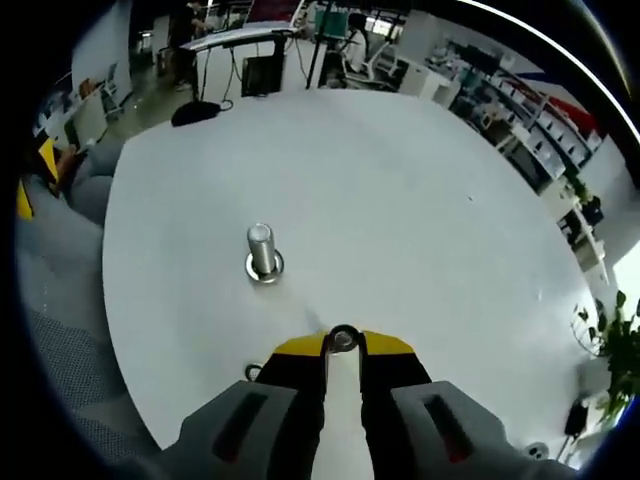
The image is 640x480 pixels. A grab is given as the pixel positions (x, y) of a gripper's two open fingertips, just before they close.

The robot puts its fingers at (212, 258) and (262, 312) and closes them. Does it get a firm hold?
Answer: No

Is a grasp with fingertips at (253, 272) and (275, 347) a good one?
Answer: No

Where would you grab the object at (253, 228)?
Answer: [[240, 258], [287, 250]]

